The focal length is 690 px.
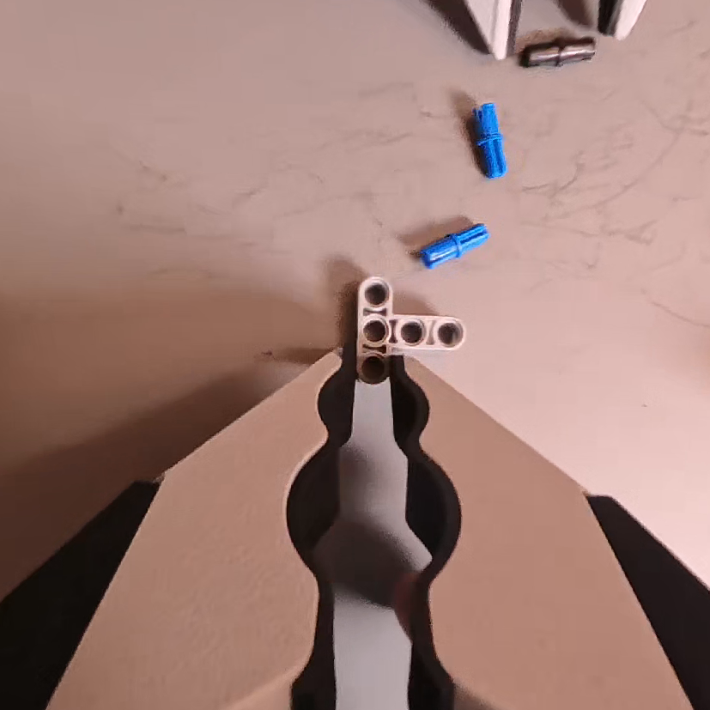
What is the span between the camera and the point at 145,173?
16.0 centimetres

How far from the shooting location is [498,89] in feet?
0.55

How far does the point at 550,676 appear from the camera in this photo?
0.219ft

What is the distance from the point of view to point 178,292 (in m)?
0.16

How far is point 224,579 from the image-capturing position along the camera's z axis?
3.13 inches

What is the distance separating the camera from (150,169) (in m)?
0.16

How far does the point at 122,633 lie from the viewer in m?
0.07

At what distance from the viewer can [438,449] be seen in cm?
10.2
